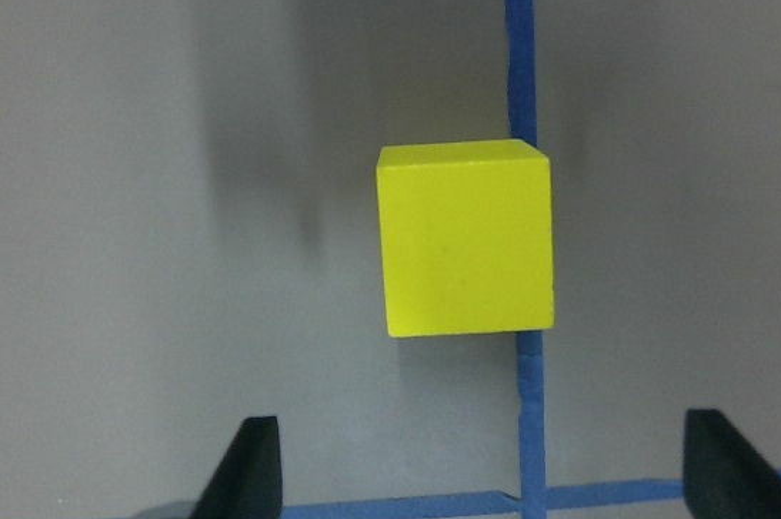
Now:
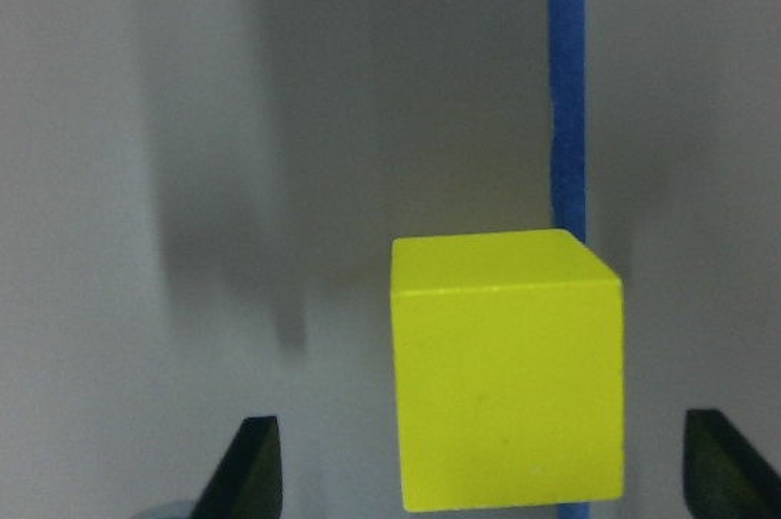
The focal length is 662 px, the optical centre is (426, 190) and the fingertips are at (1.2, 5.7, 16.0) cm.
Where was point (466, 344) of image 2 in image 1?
[432, 206]
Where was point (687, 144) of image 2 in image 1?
[616, 68]
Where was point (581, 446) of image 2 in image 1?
[521, 287]
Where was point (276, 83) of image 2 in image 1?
[295, 22]
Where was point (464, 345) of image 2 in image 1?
[431, 207]
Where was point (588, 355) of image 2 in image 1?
[525, 215]
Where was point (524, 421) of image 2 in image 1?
[477, 267]
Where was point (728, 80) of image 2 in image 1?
[649, 16]
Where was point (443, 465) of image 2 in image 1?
[417, 300]
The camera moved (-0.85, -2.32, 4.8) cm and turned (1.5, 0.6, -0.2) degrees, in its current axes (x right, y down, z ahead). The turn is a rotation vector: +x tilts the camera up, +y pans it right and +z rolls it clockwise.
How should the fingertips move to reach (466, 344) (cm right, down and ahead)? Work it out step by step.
Same point in image 1: (432, 206)
Lens distortion: small
Without the rotation = (432, 206) rotated by (-1.5, -0.6, 0.2) degrees = (425, 223)
Parallax in y = 223 - 344 = -121 px
Pixels from centre = 223 - 190 = 33 px
Depth = (focal length · move down - pixels from centre · move ahead) / parallax = (662 · (-2.32) - 33 · 4.8) / (-121) = (-1535.84 - 158.4) / (-121) = -1694.24 / (-121) = 14.0 cm
Right of the camera = (x - centre x) · depth / focal length = (466 - 426) · 14.0 / 662 = 0.8 cm
Down from the camera = (y - centre y) · depth / focal length = (344 - 190) · 14.0 / 662 = 3.3 cm
Offset = (right, down, depth) - fingertips = (0.8, 3.3, 14.0) - (1.2, 5.7, 16.0) = (-0.4, -2.4, -2.0) cm
Would the fingertips close on that exact spot? no
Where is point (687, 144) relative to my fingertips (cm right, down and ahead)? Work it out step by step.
Same point in image 1: (616, 68)
Lens distortion: small
Without the rotation = (616, 68) rotated by (-1.5, -0.6, 0.2) degrees = (608, 87)
Parallax in x = 608 - 687 = -79 px
Pixels from centre = 608 - 426 = 182 px
Depth = (focal length · move right - pixels from centre · move ahead) / parallax = (662 · (-0.85) - 182 · 4.8) / (-79) = (-562.7 - 873.6) / (-79) = -1436.3 / (-79) = 18.2 cm
Right of the camera = (x - centre x) · depth / focal length = (687 - 426) · 18.2 / 662 = 7.2 cm
Down from the camera = (y - centre y) · depth / focal length = (144 - 190) · 18.2 / 662 = -1.3 cm
Offset = (right, down, depth) - fingertips = (7.2, -1.3, 18.2) - (1.2, 5.7, 16.0) = (6.0, -7.0, 2.2) cm
Would the fingertips close on that exact spot? no
